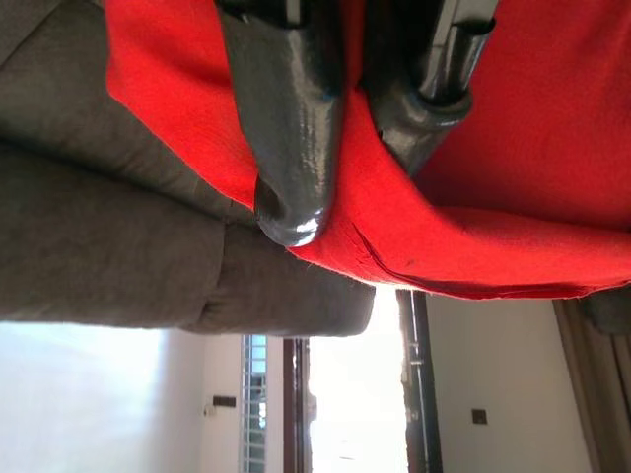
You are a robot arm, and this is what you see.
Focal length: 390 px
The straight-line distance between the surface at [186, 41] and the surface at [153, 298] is 68.7 cm.
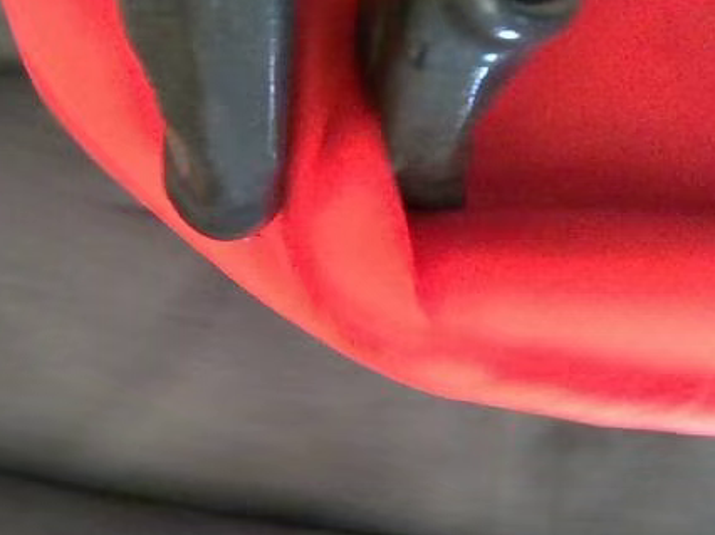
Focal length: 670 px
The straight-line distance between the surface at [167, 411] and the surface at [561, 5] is 39.6 cm.
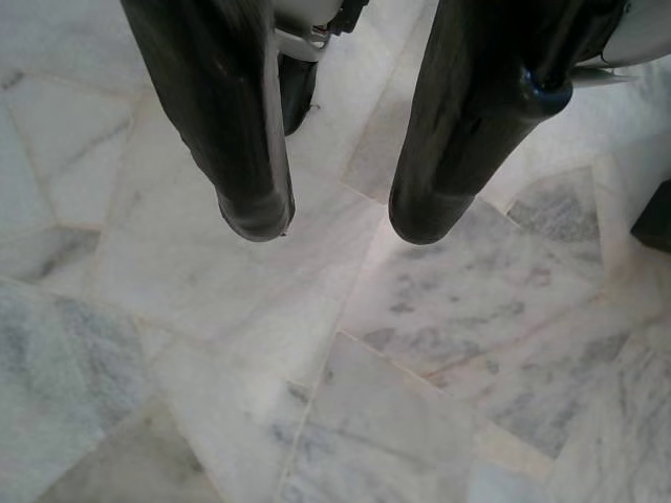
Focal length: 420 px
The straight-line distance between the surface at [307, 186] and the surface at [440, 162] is 58.2 cm.
